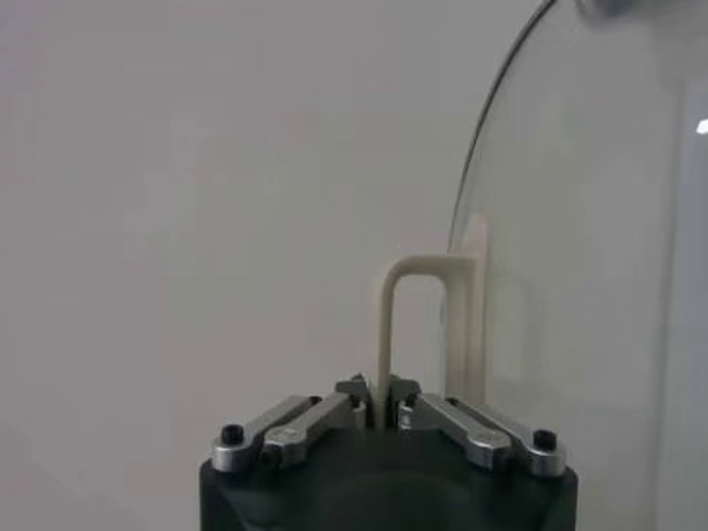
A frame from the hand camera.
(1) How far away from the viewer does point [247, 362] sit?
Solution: About 0.565 metres.
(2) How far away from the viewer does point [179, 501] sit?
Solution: About 0.561 metres.
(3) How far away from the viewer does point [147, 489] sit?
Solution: About 0.564 metres.
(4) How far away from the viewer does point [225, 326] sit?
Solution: About 0.569 metres.
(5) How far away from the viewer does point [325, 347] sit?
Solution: About 0.560 metres.
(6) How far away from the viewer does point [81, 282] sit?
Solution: About 0.582 metres.
